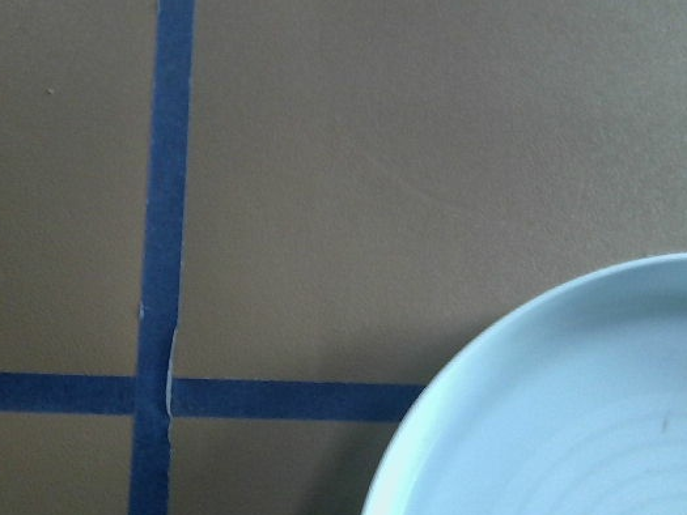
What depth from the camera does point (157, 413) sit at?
0.159 metres

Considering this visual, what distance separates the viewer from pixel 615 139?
180 mm

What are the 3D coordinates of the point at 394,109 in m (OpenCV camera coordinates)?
(0.014, -0.041, 0.174)

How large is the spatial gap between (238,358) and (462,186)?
7.8 cm

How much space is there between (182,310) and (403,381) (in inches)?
2.46

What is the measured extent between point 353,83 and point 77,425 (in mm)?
119

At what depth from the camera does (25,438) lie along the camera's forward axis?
15.5cm

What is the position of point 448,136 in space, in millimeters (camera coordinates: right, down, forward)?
(29, -34, 175)

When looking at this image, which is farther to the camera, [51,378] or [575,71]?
[575,71]

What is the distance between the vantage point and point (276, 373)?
0.537ft

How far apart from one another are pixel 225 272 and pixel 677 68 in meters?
0.143

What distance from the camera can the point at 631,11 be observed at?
0.185 metres

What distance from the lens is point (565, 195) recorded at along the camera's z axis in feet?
0.582

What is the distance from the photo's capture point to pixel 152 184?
0.165 metres

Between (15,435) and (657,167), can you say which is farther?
(657,167)

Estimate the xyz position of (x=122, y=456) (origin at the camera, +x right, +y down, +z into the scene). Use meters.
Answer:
(-0.058, 0.052, 0.157)

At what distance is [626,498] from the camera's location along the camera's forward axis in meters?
0.163

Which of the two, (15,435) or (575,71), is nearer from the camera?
(15,435)

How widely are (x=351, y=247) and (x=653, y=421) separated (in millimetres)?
92

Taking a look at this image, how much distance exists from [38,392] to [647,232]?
6.77 inches

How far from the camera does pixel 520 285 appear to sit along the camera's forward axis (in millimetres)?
173
